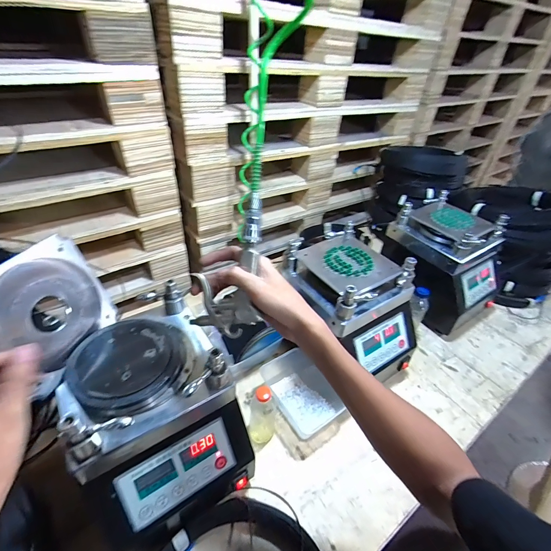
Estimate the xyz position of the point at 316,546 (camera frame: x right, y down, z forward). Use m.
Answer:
(0.064, 0.427, 0.479)

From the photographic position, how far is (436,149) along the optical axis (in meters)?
1.186

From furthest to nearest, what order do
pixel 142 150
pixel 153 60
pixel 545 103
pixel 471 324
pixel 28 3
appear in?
pixel 545 103 → pixel 471 324 → pixel 142 150 → pixel 153 60 → pixel 28 3

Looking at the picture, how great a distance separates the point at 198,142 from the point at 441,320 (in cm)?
83.7

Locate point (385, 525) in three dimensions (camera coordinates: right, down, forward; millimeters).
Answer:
(190, 430, 524)

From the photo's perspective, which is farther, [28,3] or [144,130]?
[144,130]

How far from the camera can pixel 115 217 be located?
2.753 feet

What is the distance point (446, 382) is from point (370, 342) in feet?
0.952

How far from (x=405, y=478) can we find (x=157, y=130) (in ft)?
2.792

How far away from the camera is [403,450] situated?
34.5 cm

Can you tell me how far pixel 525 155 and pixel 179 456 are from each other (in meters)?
2.063

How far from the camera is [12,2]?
519 mm

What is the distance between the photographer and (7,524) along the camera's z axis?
384 mm

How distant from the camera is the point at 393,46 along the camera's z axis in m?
1.113

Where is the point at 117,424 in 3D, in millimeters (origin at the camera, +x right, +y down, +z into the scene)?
(-191, 180, 369)

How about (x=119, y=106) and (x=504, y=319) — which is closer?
(x=119, y=106)

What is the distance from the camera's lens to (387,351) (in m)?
0.657

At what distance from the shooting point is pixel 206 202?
37.17 inches

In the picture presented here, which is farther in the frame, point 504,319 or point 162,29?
point 504,319

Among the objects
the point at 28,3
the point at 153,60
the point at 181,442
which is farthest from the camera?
the point at 153,60

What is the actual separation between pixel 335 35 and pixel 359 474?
3.722 ft

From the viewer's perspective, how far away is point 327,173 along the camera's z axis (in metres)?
1.225

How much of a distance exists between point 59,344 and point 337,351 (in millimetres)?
385
